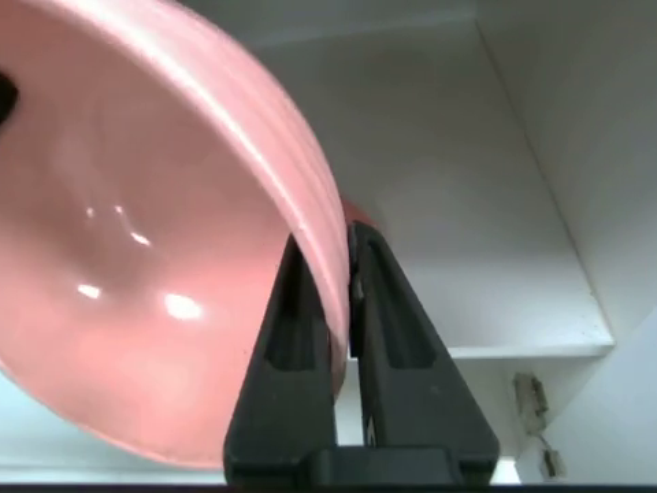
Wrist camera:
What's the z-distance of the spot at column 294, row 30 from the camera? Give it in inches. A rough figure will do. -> roughly 25 in
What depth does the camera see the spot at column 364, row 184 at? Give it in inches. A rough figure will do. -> roughly 17 in
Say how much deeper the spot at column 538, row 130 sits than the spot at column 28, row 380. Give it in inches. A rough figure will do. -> roughly 11 in
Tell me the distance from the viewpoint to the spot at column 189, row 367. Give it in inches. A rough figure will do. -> roughly 7 in
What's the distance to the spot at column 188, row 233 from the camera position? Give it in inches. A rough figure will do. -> roughly 7 in
